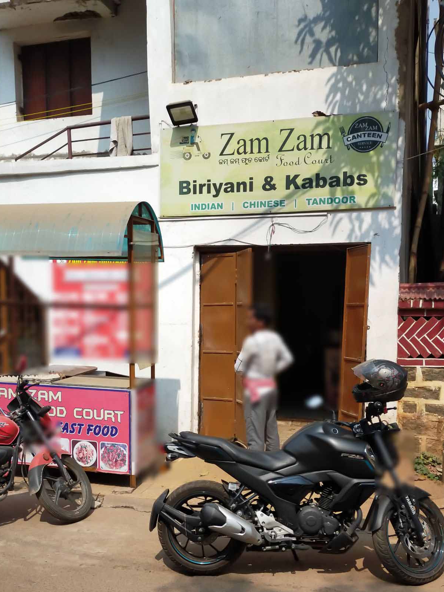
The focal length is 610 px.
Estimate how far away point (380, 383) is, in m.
3.225
